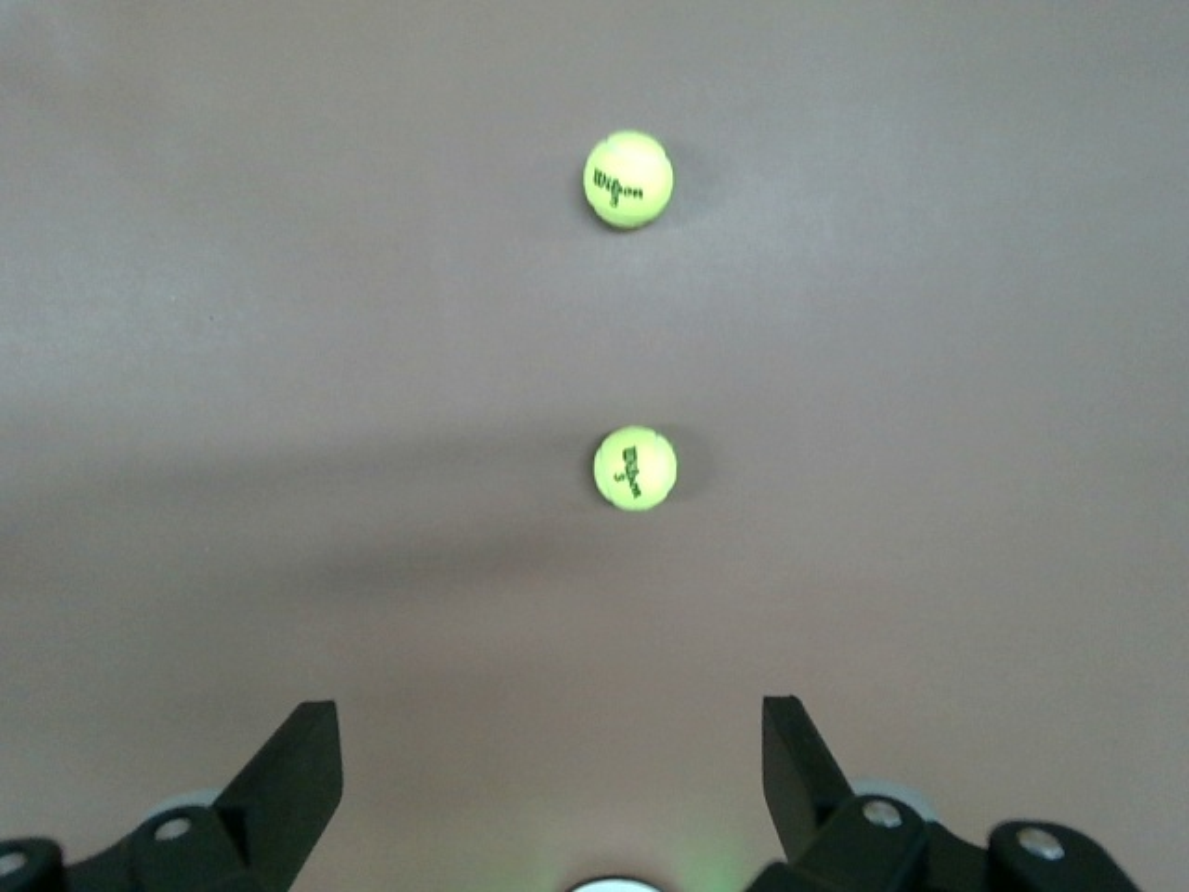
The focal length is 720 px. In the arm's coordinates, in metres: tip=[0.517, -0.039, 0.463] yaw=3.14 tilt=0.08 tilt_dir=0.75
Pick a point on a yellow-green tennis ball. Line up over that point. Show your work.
Yellow-green tennis ball: at (634, 459)
Where the gripper would land: (614, 423)
Offset right in the picture ~ 0.018 m
Offset up in the picture ~ -0.022 m
Picture right, in the arm's axes = (cos(yaw), sin(yaw)) = (cos(3.14), sin(3.14)) = (-1.000, 0.002)
Picture up, in the arm's axes = (-sin(yaw), cos(yaw)) = (-0.002, -1.000)
Move = offset right * picture right + offset up * picture up = 0.018 * (-1.000, 0.002) + (-0.022) * (-0.002, -1.000) = (-0.018, 0.022) m
Goal = tip + move = (0.517, -0.039) + (-0.018, 0.022) = (0.499, -0.017) m
Distance to move = sqrt((-0.018)**2 + 0.022**2) = 0.028 m
Lined up before the move (within 0.02 m)? 0.028 >= 0.02, so no
